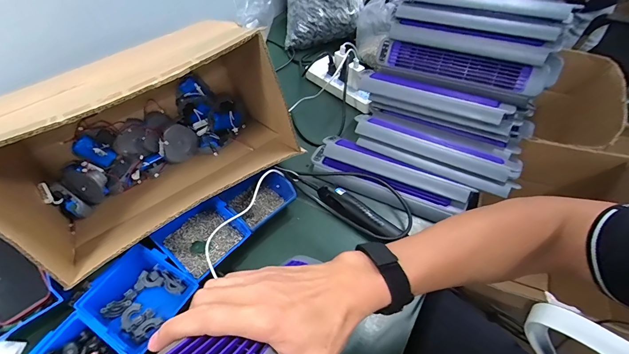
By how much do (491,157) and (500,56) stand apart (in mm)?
187

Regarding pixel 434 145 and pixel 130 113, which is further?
pixel 130 113

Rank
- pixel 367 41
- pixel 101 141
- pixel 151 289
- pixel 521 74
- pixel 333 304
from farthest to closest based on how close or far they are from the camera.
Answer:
pixel 367 41
pixel 101 141
pixel 521 74
pixel 151 289
pixel 333 304

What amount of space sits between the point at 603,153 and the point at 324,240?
91.7 centimetres

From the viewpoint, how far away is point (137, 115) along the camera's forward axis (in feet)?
2.20

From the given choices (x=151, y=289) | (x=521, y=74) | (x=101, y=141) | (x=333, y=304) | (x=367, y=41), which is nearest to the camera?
(x=333, y=304)

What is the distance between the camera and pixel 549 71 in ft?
1.86

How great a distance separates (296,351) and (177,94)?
0.63 metres

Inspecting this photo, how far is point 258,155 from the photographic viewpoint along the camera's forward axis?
0.64 metres

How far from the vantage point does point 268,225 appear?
0.61 metres

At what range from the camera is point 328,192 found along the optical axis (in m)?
0.60

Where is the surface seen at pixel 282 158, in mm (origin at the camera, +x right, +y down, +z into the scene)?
(-55, -32, 561)

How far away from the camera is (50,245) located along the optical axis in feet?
1.56

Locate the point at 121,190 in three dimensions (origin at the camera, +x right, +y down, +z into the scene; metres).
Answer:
(-0.377, 0.027, 0.638)

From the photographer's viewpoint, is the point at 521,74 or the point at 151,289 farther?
the point at 521,74

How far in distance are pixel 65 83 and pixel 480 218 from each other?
0.57 m

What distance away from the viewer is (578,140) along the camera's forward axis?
1746 mm

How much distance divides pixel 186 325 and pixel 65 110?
0.33m

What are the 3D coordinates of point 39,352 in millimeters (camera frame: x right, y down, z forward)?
(-365, 232, 433)

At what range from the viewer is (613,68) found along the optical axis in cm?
123.2

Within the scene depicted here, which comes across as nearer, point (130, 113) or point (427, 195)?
point (427, 195)

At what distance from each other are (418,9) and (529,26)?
19.1 centimetres

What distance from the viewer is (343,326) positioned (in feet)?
0.87
